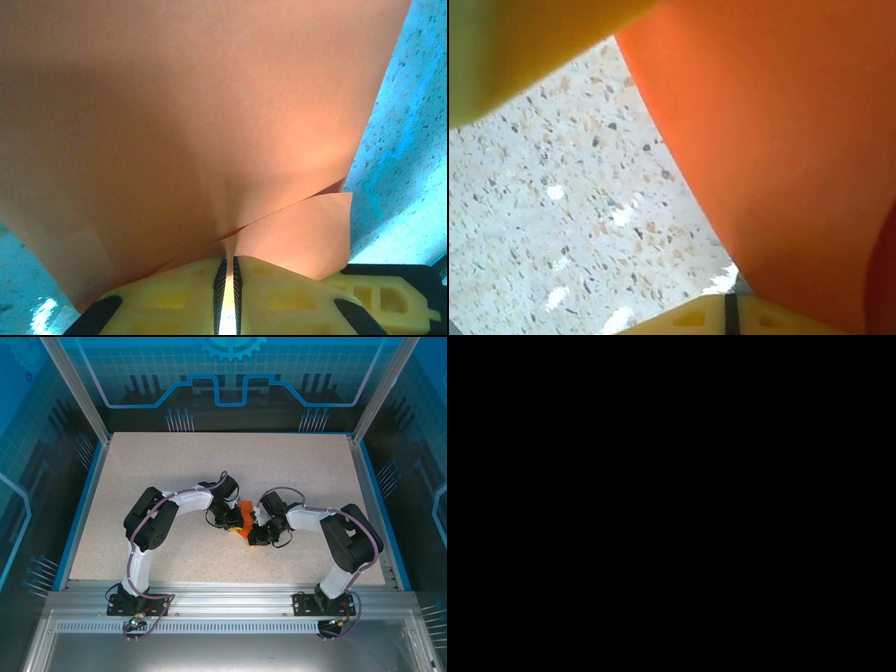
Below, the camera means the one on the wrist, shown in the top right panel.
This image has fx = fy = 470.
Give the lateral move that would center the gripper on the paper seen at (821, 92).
Right by 11 mm.

